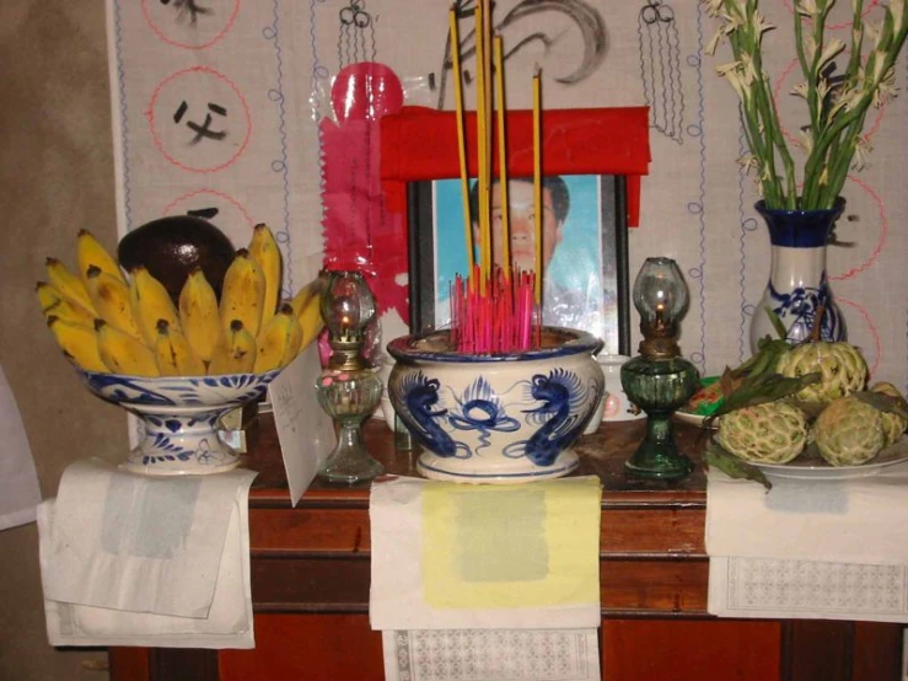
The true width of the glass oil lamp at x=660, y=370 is 0.2 ft.
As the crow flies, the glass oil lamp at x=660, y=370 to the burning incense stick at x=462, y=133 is 0.9 ft.
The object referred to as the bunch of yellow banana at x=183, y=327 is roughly 0.8 ft long.
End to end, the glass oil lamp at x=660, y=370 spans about 0.7 ft.
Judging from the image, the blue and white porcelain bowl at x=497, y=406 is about 0.6 ft long.
